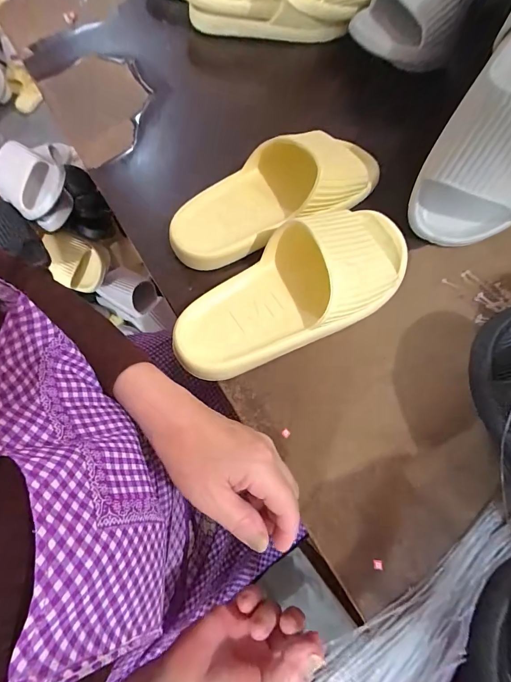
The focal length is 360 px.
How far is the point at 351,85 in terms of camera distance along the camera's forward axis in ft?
1.524

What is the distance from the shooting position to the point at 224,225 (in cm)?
36.5

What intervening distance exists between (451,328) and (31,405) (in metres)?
0.363

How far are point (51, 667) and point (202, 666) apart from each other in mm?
150

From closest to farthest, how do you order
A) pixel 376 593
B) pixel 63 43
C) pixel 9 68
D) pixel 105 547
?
pixel 105 547 → pixel 376 593 → pixel 63 43 → pixel 9 68

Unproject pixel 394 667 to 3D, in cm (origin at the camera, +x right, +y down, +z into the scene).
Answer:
(9.5, 22.4, 24.1)

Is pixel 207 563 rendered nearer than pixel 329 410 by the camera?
No

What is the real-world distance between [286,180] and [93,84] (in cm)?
31.1

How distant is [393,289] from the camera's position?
34.8 cm

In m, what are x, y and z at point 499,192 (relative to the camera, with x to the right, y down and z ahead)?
(0.223, -0.136, 0.341)

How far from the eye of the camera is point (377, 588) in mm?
271

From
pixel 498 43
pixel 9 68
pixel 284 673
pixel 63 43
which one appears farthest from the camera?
pixel 9 68

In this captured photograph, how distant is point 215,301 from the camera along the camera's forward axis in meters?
0.340

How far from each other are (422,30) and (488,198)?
0.251 meters

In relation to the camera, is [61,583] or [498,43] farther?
[498,43]

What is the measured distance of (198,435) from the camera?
23.4cm

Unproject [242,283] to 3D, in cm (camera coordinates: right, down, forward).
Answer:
(-1.3, -5.6, 34.9)

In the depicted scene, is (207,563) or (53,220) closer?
(207,563)

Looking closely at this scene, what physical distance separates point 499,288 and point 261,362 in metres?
0.259

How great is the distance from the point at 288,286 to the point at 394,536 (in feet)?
0.755

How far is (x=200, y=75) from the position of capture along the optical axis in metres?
0.499

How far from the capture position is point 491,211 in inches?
14.07

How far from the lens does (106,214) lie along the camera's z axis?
0.738 metres
